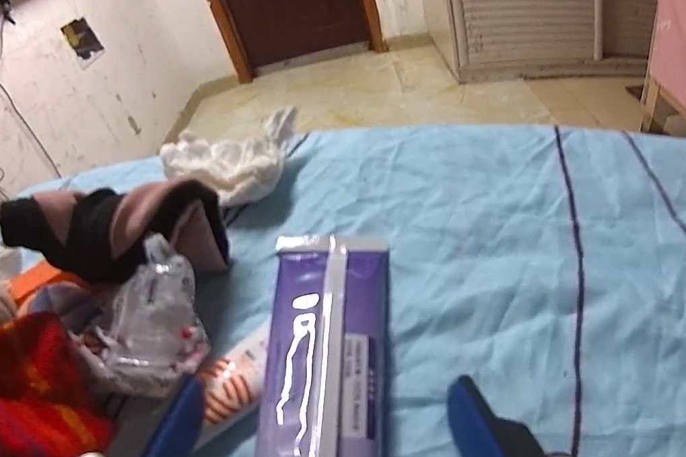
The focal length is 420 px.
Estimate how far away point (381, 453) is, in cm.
11.8
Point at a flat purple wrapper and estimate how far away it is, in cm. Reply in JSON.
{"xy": [324, 388], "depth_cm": 11.6}
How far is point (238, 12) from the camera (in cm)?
203.1
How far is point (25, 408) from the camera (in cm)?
11.2
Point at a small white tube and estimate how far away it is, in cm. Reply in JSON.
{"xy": [234, 388], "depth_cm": 13.3}
